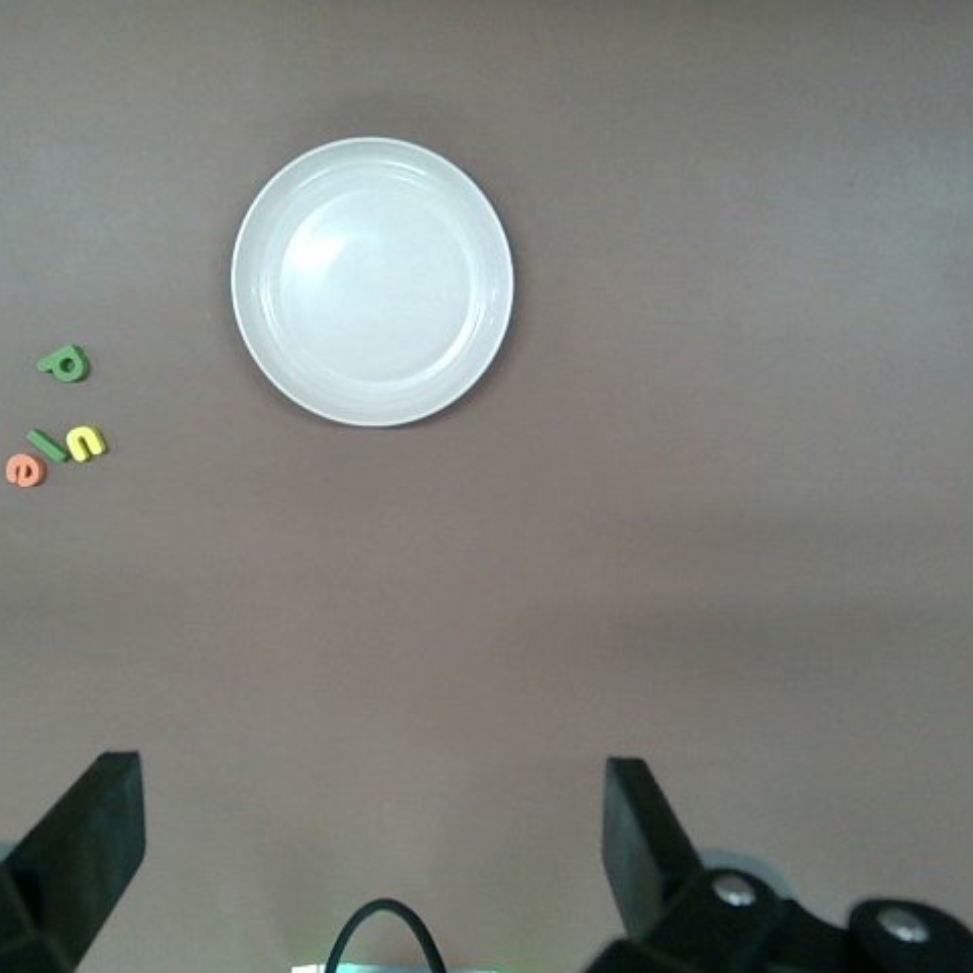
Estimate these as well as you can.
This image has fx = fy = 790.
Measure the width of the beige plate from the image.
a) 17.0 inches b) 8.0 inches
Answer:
b) 8.0 inches
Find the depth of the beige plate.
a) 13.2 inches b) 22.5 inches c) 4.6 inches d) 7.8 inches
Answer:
b) 22.5 inches
